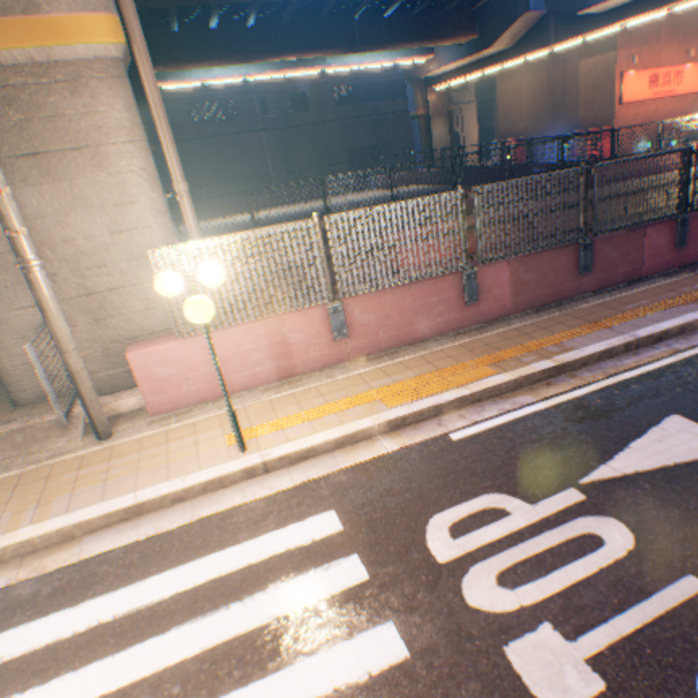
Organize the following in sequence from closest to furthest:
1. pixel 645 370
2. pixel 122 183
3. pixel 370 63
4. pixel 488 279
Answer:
pixel 645 370, pixel 122 183, pixel 488 279, pixel 370 63

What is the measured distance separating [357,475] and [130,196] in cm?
546

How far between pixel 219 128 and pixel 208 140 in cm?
136

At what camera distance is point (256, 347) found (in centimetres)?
777

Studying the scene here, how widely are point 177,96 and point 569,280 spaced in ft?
145

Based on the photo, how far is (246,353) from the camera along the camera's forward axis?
7753mm

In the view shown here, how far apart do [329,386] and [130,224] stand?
12.6ft

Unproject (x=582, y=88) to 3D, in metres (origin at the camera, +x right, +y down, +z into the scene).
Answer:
(14.35, -15.77, 31.52)

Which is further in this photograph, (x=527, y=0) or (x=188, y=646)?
(x=527, y=0)

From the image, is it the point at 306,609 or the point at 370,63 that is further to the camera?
the point at 370,63

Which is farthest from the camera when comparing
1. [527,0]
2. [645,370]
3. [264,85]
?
[264,85]

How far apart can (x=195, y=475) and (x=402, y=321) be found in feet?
13.2

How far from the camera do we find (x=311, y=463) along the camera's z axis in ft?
19.9

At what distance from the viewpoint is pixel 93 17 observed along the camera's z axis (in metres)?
7.47

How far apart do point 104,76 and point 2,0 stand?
4.00 ft

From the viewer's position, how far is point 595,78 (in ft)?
99.8

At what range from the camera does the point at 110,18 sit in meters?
7.59

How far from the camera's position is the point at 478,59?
1256 inches

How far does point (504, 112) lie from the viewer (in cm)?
3940

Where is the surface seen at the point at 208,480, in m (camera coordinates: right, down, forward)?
(-1.53, 1.47, 5.82)

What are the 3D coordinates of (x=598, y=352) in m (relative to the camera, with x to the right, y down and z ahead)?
(3.57, 0.06, 7.06)

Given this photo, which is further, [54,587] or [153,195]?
[153,195]

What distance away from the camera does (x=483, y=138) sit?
6095 centimetres
